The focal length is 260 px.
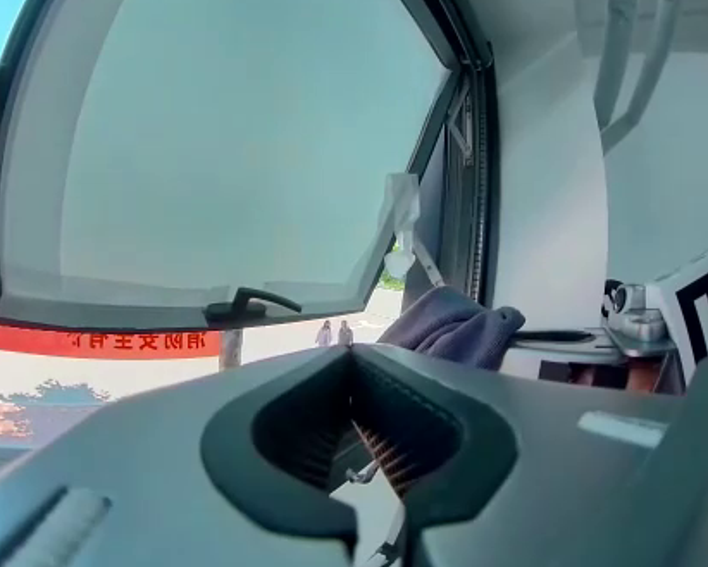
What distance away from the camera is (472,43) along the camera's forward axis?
42.5 cm

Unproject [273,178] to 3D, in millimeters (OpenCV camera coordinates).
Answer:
(-140, -176, 407)

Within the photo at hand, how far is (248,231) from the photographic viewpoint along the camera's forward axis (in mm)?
430

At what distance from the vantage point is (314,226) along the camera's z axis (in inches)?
20.87

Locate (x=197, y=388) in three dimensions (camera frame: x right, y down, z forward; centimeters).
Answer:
(-4.7, 3.4, 7.3)

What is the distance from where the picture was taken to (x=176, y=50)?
0.667ft

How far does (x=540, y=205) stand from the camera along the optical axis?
511mm

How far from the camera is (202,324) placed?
42.2cm

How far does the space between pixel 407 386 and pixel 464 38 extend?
27.87 inches

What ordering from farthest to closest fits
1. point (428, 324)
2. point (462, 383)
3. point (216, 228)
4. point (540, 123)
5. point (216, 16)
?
point (540, 123) → point (216, 228) → point (216, 16) → point (428, 324) → point (462, 383)

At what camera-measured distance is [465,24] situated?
1.225 feet

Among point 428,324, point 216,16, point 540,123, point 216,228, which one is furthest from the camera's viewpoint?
point 540,123

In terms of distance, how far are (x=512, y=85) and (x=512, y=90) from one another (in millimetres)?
18

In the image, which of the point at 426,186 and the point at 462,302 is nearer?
the point at 462,302

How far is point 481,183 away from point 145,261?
2.267 feet

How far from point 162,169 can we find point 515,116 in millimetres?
780

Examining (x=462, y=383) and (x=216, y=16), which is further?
(x=216, y=16)

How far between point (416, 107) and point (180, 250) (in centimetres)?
62.6

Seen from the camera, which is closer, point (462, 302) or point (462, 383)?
point (462, 383)

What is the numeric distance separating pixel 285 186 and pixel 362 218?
240mm

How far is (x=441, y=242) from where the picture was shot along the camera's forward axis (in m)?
0.652

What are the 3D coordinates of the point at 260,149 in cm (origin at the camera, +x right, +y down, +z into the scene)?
(-15.2, -21.0, 36.4)

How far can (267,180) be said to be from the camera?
1.319 ft
